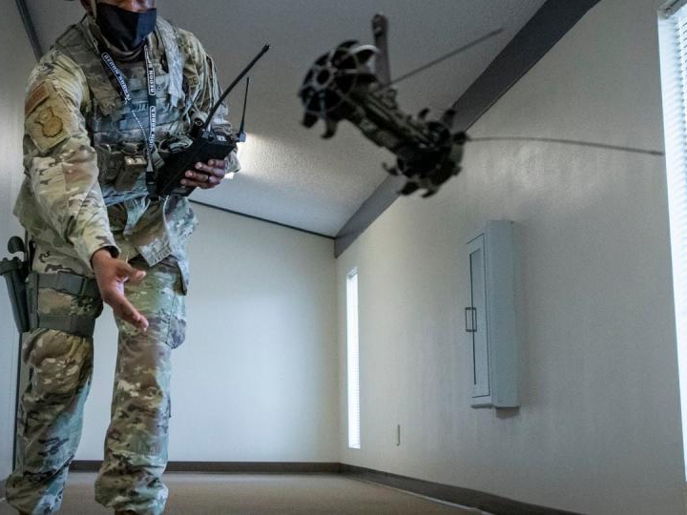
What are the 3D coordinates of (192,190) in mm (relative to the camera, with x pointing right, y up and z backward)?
(-355, 158, -2307)

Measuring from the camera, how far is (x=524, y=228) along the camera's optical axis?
362 cm

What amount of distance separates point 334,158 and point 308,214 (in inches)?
79.0

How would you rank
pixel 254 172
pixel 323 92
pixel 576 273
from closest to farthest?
pixel 323 92, pixel 576 273, pixel 254 172

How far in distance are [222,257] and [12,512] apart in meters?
5.47

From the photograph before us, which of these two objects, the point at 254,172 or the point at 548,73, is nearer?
the point at 548,73

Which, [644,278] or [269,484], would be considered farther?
[269,484]

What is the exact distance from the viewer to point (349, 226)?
313 inches

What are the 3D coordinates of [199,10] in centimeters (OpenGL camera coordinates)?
(-66, 114, -454)

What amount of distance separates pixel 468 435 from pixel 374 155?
1.98 metres

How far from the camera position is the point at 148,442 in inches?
85.6

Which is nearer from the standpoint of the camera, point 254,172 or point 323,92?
point 323,92

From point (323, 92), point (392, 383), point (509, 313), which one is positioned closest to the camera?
point (323, 92)

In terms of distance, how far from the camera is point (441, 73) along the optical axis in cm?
418

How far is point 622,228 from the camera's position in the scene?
2.74 metres

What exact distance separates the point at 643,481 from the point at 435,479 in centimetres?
243

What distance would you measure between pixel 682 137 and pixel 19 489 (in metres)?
1.84

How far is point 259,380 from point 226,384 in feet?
0.95

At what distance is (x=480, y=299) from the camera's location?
12.9ft

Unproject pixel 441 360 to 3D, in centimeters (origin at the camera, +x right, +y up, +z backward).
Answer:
(49, -51, -486)

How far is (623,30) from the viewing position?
2.76 meters

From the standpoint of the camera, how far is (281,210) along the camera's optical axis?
27.1ft

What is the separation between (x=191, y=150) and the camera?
2.16 meters
